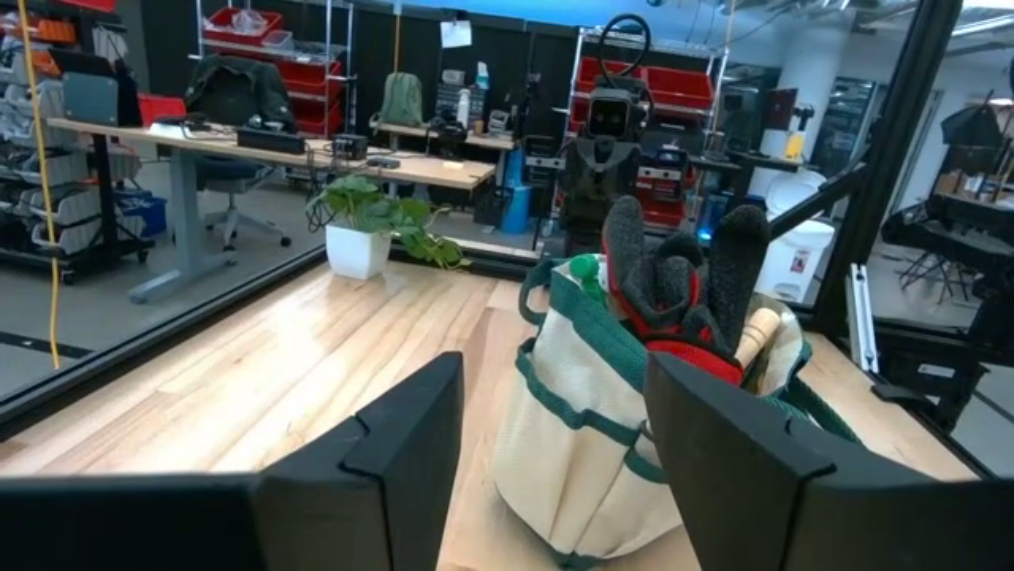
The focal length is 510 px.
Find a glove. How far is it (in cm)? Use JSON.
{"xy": [682, 295], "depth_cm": 28.7}
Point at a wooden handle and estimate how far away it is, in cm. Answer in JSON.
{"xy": [762, 325], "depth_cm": 32.3}
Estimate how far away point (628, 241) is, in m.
0.32
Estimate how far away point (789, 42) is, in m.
3.89
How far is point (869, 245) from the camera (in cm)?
67.3
